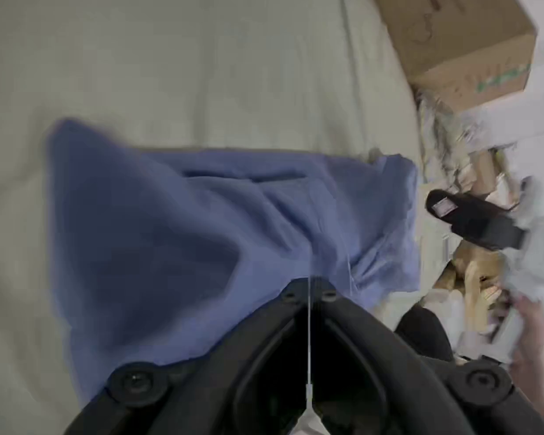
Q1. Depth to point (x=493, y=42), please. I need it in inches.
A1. Around 15.6 inches.

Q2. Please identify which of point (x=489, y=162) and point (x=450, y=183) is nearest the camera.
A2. Point (x=450, y=183), by the look of it.

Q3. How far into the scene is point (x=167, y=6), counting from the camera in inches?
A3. Its depth is about 5.7 inches.

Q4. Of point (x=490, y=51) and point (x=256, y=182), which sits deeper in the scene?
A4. Point (x=490, y=51) is more distant.

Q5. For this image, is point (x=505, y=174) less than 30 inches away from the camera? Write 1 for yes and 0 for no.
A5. 0

